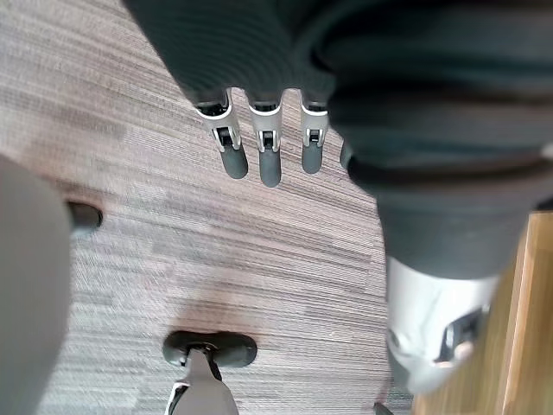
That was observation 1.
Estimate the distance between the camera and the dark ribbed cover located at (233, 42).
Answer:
6.3 centimetres.
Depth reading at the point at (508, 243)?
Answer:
5.7 centimetres.
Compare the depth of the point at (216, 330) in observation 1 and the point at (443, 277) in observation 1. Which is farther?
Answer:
The point at (216, 330) in observation 1.
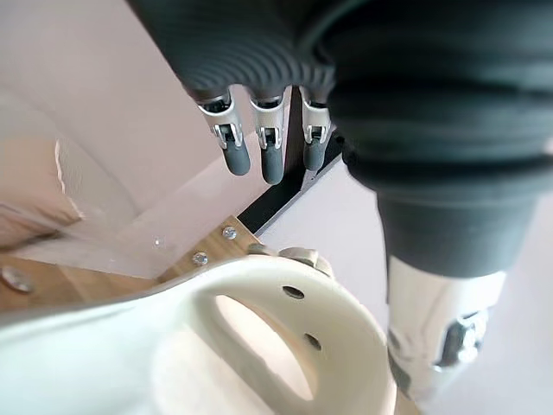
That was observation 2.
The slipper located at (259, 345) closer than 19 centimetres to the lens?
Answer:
Yes.
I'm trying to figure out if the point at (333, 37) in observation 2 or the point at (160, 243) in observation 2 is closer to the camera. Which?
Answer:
The point at (333, 37) in observation 2.
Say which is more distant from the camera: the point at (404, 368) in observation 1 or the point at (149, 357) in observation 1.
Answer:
The point at (149, 357) in observation 1.
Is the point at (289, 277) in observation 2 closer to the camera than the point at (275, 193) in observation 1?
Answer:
Yes.
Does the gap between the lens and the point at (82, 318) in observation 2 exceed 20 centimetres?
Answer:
No.
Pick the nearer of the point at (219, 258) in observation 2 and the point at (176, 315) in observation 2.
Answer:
The point at (176, 315) in observation 2.
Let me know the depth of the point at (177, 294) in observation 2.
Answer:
11.0 centimetres.
